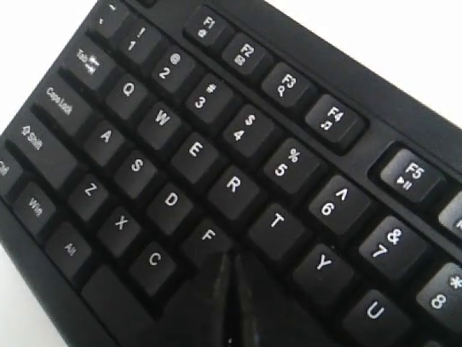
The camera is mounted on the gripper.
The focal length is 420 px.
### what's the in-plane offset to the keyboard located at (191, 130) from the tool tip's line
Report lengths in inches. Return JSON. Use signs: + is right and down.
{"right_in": -0.5, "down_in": -1.6}

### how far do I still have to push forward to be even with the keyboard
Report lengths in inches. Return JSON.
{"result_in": 1.9}

